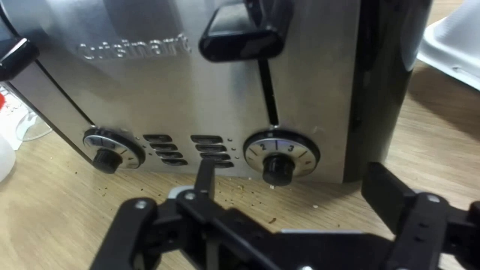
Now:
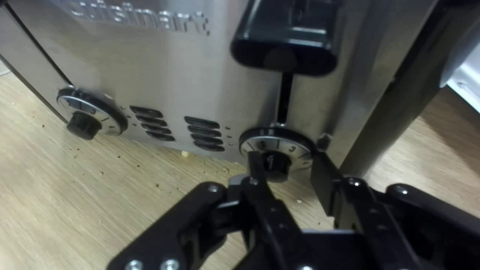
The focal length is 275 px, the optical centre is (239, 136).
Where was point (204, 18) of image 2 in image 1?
[185, 38]
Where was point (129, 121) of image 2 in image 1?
[145, 151]
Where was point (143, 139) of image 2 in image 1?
[160, 168]
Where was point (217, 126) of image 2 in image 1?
[220, 139]
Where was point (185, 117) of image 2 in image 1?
[191, 137]
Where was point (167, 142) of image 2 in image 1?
[181, 167]
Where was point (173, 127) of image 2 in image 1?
[183, 149]
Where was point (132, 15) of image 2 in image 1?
[130, 49]
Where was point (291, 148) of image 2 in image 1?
[289, 147]
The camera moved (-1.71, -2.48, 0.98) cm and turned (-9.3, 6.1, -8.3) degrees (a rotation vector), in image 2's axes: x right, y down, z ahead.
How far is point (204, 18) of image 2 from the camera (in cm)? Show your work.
Same point in image 1: (185, 38)
Lens distortion: small
Corrected for the turn = (185, 38) rotated by (9.3, -6.1, 8.3) degrees = (168, -29)
Shift in y = -29 - 18 = -47 px
Pixels from centre = -29 - 136 = -165 px
Depth = (focal length · move down - pixels from centre · move ahead) / shift = (275 · (-2.48) - (-165) · 0.98) / (-47) = (-682 - (-161.7)) / (-47) = -520.3 / (-47) = 11.1 cm
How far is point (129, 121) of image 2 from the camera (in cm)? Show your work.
Same point in image 1: (145, 151)
Lens distortion: small
Corrected for the turn = (145, 151) rotated by (9.3, -6.1, 8.3) degrees = (112, 89)
Shift in y = 89 - 121 = -32 px
Pixels from centre = 89 - 136 = -47 px
Depth = (focal length · move down - pixels from centre · move ahead) / shift = (275 · (-2.48) - (-47) · 0.98) / (-32) = (-682 - (-46.06)) / (-32) = -635.94 / (-32) = 19.9 cm
